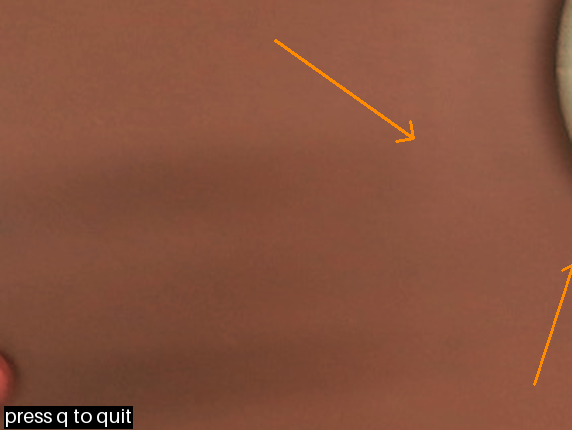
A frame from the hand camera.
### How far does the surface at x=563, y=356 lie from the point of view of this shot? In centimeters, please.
39.5

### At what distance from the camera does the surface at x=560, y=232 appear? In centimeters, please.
38.8

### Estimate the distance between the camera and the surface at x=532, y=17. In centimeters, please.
37.8

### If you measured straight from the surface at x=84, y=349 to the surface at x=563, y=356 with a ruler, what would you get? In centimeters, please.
25.1

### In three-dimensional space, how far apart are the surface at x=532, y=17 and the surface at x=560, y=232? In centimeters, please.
10.8

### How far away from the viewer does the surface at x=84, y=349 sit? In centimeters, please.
42.2

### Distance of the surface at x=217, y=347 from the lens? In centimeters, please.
41.4

